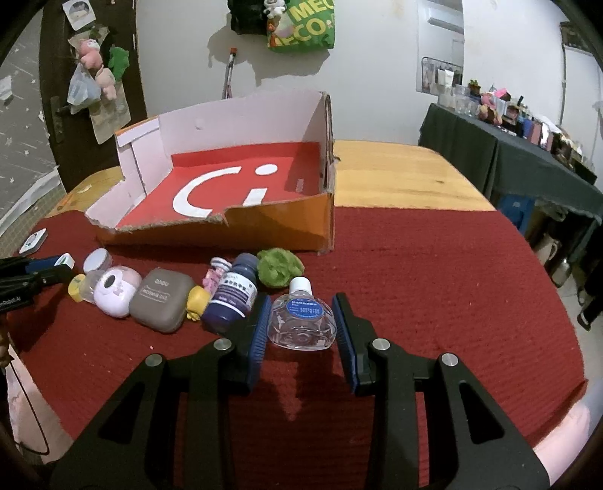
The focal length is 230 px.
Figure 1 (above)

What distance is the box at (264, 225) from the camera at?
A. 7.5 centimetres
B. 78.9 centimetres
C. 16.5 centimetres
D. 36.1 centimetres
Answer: C
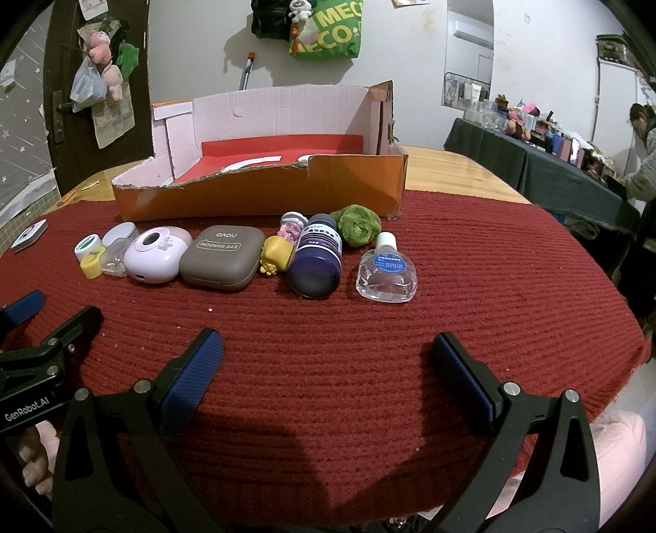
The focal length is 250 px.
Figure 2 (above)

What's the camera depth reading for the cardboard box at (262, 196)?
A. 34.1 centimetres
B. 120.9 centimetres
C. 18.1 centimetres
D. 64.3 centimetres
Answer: C
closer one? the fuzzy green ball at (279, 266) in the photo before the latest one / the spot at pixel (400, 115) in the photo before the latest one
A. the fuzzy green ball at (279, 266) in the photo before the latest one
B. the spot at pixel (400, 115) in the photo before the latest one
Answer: A
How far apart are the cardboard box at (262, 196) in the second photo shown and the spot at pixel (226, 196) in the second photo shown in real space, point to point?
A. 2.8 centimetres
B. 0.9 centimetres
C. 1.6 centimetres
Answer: A
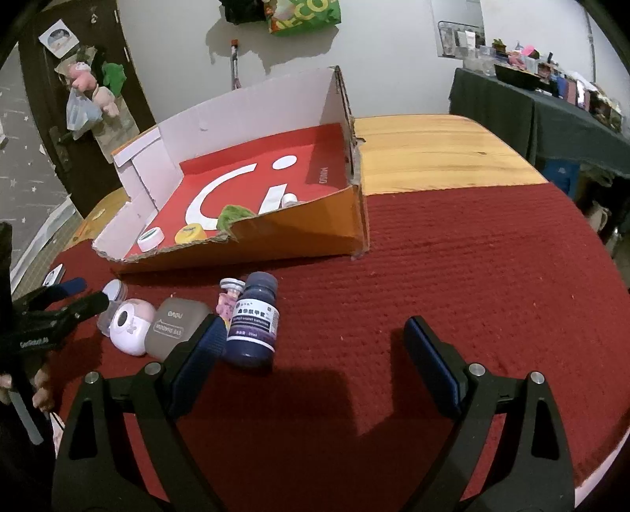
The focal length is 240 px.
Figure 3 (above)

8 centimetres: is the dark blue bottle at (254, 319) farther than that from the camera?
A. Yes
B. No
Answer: A
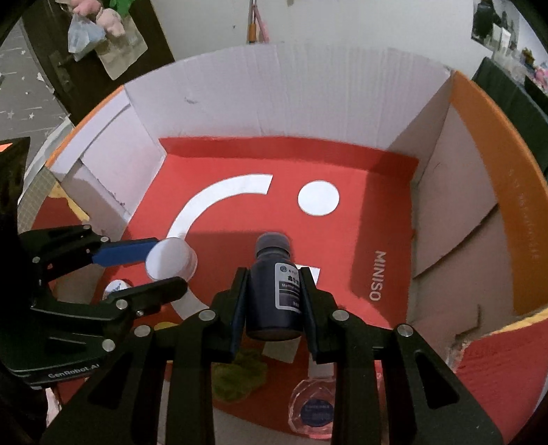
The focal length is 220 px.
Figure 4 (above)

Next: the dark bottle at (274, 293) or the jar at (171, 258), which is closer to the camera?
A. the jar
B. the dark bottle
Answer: B
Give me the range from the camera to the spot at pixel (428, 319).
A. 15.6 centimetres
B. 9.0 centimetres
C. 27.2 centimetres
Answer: B
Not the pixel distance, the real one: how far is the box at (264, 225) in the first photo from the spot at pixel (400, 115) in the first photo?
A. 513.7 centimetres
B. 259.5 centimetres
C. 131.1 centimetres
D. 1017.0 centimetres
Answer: C
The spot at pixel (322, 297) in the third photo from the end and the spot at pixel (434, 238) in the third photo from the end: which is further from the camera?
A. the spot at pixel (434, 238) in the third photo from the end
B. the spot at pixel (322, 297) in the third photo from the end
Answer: A
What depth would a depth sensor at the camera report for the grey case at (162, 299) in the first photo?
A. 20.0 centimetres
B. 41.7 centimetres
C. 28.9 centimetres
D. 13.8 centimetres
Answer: D
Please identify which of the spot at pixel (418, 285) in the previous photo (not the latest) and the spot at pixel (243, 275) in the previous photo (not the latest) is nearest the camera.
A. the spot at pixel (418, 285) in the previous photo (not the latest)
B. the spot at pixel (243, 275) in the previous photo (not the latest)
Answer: A
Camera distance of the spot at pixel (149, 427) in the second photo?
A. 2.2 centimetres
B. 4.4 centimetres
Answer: B
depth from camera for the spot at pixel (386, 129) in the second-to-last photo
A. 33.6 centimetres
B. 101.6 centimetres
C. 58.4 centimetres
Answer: A
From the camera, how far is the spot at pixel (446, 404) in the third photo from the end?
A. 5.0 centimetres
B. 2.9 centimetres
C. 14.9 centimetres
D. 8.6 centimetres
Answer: D
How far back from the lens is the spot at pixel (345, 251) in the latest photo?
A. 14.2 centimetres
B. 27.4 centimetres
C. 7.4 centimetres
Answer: A
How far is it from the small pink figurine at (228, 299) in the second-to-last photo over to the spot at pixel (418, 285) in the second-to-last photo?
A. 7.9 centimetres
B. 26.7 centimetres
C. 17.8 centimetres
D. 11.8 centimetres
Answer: D
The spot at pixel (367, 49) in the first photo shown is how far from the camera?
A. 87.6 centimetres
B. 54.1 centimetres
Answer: A
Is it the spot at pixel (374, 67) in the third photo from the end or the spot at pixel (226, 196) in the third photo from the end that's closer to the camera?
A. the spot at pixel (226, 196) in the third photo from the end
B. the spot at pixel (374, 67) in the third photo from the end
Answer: A
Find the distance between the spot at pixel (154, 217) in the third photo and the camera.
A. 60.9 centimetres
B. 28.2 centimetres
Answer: B
